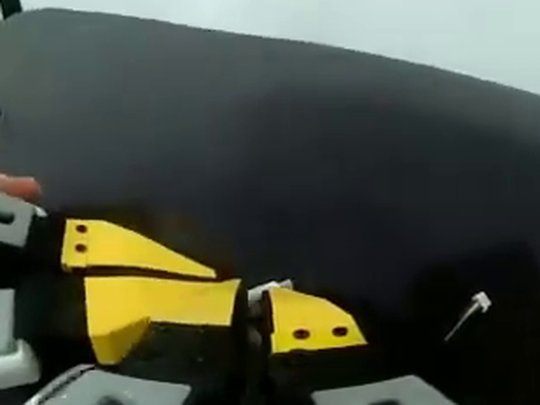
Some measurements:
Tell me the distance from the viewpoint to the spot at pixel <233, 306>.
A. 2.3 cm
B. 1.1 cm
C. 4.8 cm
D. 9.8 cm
D
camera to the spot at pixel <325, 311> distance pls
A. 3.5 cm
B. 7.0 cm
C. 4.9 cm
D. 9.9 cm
D
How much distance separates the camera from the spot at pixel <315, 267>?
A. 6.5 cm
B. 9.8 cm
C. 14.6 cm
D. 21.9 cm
C
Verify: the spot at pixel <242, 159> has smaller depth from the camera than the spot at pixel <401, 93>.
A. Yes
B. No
A
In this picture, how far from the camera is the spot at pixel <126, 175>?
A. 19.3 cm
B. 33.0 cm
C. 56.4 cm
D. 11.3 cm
A
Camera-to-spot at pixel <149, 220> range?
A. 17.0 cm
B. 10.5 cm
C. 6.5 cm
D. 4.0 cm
A
